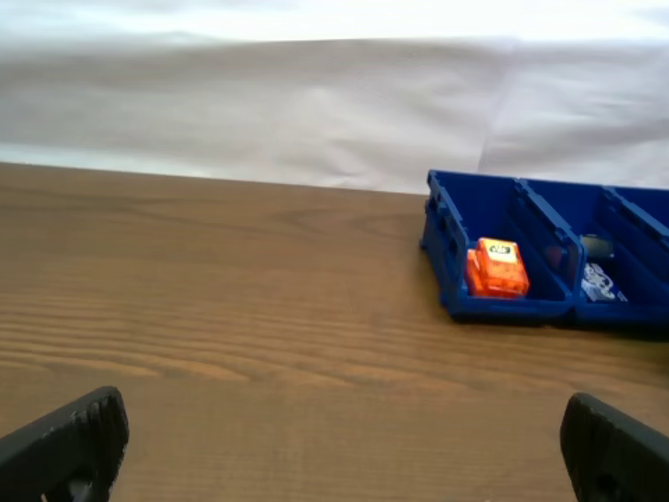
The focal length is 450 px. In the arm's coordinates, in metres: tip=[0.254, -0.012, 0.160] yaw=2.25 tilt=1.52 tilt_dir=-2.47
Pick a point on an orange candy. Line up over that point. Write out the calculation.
Orange candy: at (498, 268)
Going straight down, the gripper lands: below the image
Gap right in the image ≈ 0.138 m
Gap up in the image ≈ 0.276 m
Image right, in the arm's axes = (cos(yaw), sin(yaw)) = (cos(2.25), sin(2.25)) = (-0.628, 0.778)
Image up, in the arm's axes = (-sin(yaw), cos(yaw)) = (-0.778, -0.628)
Move = gap right × image right + gap up × image up = 0.138 × (-0.628, 0.778) + 0.276 × (-0.778, -0.628) = (-0.301, -0.066) m
New position = tip + move = (0.254, -0.012) + (-0.301, -0.066) = (-0.047, -0.078) m
Length of the move = √((-0.301)² + (-0.066)²) = 0.308 m
Lined up before moving (within 0.02 m)? 0.308 ≥ 0.02, so no
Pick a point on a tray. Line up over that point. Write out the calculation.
Tray: at (448, 265)
Going straight down, the gripper lands: below the image
Gap right in the image ≈ 0.096 m
Gap up in the image ≈ 0.281 m
Image right, in the arm's axes = (cos(yaw), sin(yaw)) = (cos(2.25), sin(2.25)) = (-0.628, 0.778)
Image up, in the arm's axes = (-sin(yaw), cos(yaw)) = (-0.778, -0.628)
Move = gap right × image right + gap up × image up = 0.096 × (-0.628, 0.778) + 0.281 × (-0.778, -0.628) = (-0.279, -0.102) m
New position = tip + move = (0.254, -0.012) + (-0.279, -0.102) = (-0.025, -0.114) m
Length of the move = √((-0.279)² + (-0.102)²) = 0.297 m
Lined up before moving (within 0.02 m)? 0.297 ≥ 0.02, so no
